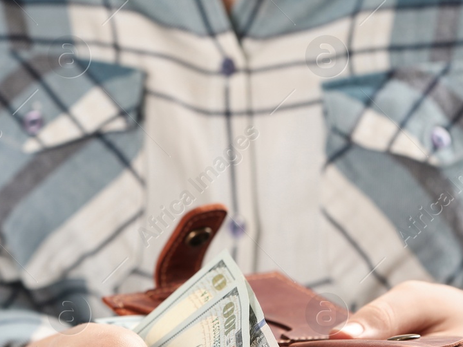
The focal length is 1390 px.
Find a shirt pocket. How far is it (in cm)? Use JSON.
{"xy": [59, 161], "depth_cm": 92.8}
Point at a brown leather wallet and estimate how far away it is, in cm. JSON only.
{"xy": [318, 318], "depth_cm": 70.1}
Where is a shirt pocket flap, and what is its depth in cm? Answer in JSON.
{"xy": [424, 109], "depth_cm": 90.6}
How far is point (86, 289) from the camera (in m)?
0.91
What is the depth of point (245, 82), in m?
0.91
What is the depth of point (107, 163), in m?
0.93
